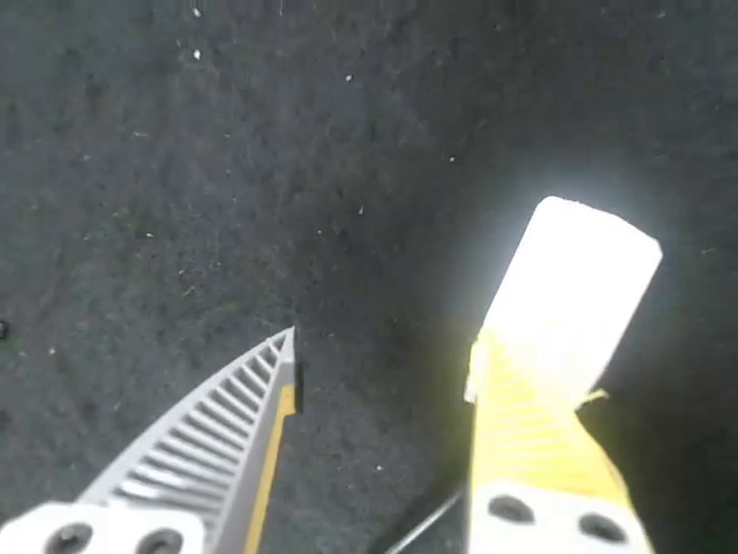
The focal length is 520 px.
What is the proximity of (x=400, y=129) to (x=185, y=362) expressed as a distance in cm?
9.3

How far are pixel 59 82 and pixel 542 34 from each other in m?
0.145

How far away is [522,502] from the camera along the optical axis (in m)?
0.075

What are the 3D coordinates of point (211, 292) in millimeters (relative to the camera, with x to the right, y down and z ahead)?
(-42, 7, 154)

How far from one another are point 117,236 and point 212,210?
3.0cm

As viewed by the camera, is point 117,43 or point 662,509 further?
point 117,43

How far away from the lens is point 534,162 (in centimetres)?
14.8

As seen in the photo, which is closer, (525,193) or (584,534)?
(584,534)

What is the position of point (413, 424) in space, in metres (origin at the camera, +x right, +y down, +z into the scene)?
(0.016, 0.044, 0.148)

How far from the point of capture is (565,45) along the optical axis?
0.488 ft

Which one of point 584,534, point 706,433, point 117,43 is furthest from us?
point 117,43

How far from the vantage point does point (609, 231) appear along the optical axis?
13.6 cm

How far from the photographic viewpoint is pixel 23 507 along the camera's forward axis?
15.7cm

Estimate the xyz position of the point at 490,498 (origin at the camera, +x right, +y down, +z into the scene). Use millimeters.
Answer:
(19, 33, 76)

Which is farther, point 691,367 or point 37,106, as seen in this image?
point 37,106

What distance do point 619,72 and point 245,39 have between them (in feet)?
0.357

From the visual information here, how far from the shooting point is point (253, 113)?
0.516 feet

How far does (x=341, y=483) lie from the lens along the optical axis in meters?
0.150

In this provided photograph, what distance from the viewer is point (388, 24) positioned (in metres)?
0.155

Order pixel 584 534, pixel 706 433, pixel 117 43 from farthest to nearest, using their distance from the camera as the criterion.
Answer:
pixel 117 43 > pixel 706 433 > pixel 584 534

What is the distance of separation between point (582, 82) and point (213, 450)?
134mm

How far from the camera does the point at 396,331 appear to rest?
150 millimetres
